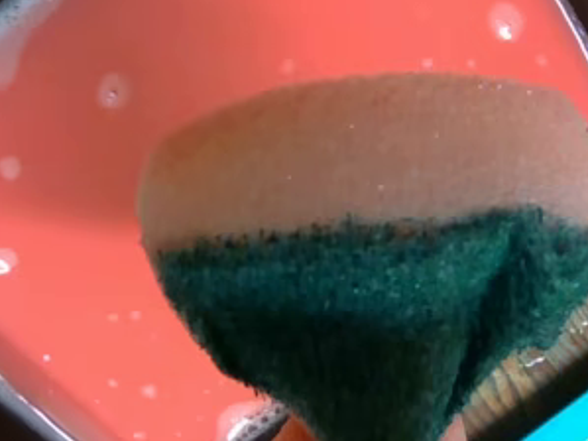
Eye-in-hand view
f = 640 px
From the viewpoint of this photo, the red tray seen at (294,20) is 22.7cm away.
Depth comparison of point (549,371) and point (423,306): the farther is point (549,371).
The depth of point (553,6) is 22.7cm.
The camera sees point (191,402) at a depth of 26.1cm.
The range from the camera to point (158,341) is 25.4cm.
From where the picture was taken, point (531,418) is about 28.0cm away.
